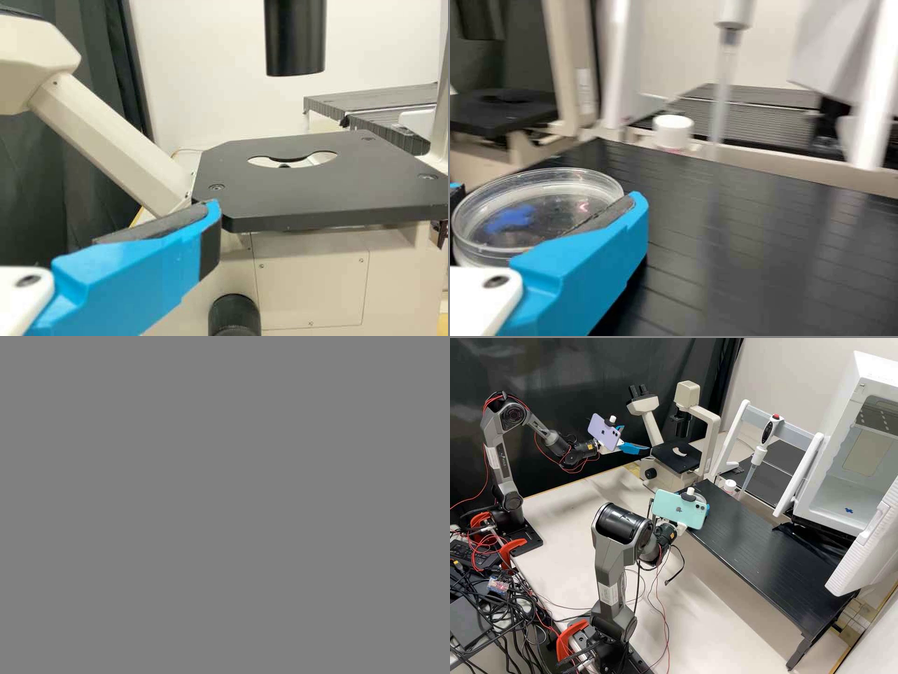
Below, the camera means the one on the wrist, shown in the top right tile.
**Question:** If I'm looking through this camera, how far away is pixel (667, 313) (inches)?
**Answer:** 6

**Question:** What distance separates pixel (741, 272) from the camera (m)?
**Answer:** 0.17

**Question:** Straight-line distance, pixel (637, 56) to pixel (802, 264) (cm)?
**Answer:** 33

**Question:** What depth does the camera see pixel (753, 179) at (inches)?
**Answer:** 11

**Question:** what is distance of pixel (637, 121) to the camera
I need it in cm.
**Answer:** 47

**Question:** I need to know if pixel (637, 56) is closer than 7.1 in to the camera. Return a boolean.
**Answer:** False

